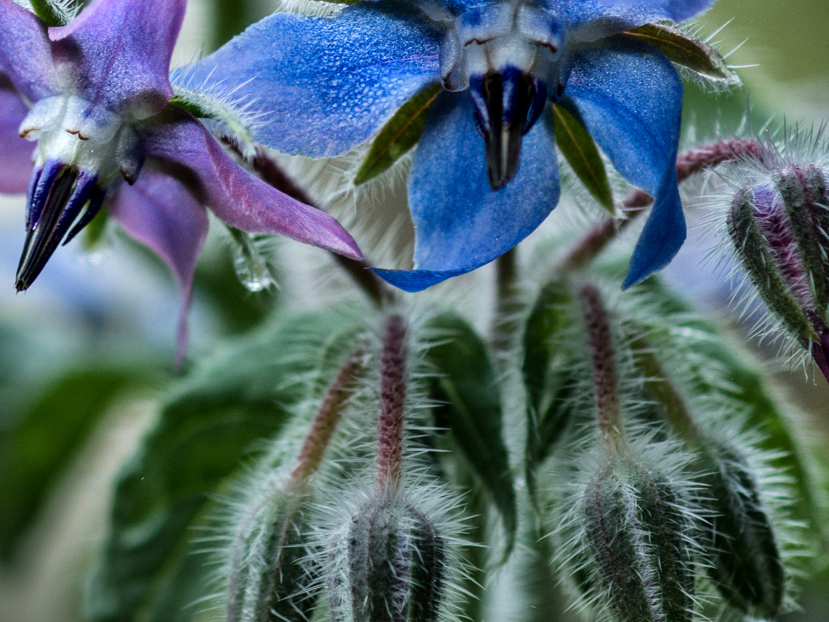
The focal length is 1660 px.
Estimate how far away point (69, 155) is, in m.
0.077
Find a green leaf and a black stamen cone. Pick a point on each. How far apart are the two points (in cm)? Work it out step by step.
Green leaf: pixel (475, 412), depth ≈ 8.7 cm
Black stamen cone: pixel (57, 222), depth ≈ 7.7 cm
Difference across the image ≈ 2.3 cm
Depth difference = 8.7 − 7.7 = 1.0 cm
Distance = √(difference across the image² + depth difference²) = √(2.3² + 1.0²) = 2.5 cm
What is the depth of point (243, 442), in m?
0.101
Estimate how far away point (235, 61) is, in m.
0.075
